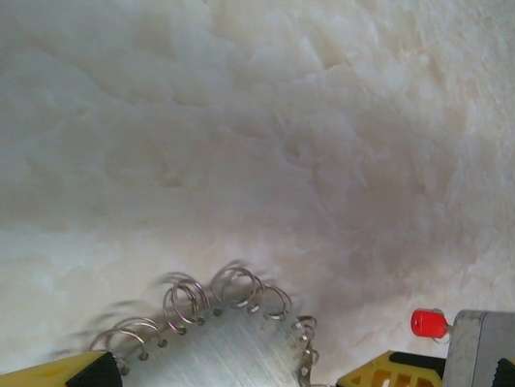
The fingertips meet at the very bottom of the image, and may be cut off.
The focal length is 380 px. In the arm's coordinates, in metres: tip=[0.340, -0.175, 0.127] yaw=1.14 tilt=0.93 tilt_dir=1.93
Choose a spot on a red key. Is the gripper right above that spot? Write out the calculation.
Red key: at (426, 323)
Spot straight below the gripper: (137, 336)
Error right in the image ≈ 0.242 m
Error up in the image ≈ -0.003 m
Image right, in the arm's axes = (cos(yaw), sin(yaw)) = (cos(1.14), sin(1.14)) = (0.418, 0.909)
Image up, in the arm's axes = (-sin(yaw), cos(yaw)) = (-0.909, 0.418)
Move = error right × image right + error up × image up = 0.242 × (0.418, 0.909) + (-0.003) × (-0.909, 0.418) = (0.104, 0.219) m
Goal = tip + move = (0.340, -0.175) + (0.104, 0.219) = (0.444, 0.044) m
Distance to move = √(0.104² + 0.219²) = 0.242 m
Lined up (within 0.02 m)? 0.242 ≥ 0.02, so no
